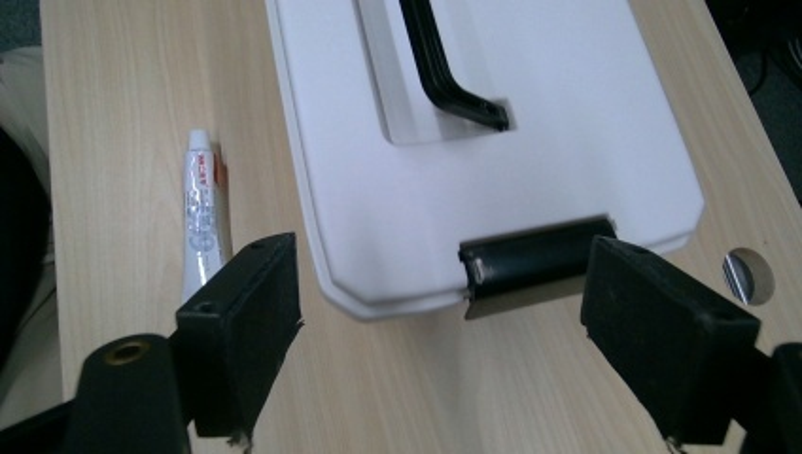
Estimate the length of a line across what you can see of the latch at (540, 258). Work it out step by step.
Actual size ≈ 2.2 cm
Edges: (533, 229), (546, 282)
Size in pixels = √((546 - 533)² + (282 - 229)²) = 55 px
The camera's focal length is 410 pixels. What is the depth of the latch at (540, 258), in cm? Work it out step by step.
Depth = focal length × actual size / size in pixels = 410 × 2.2 / 55 = 16.4 cm
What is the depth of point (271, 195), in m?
0.301
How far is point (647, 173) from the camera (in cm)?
18.3
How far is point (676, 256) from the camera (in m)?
0.341
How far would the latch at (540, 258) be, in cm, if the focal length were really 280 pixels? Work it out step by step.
Depth = focal length × actual size / size in pixels = 280 × 2.2 / 55 = 11.2 cm
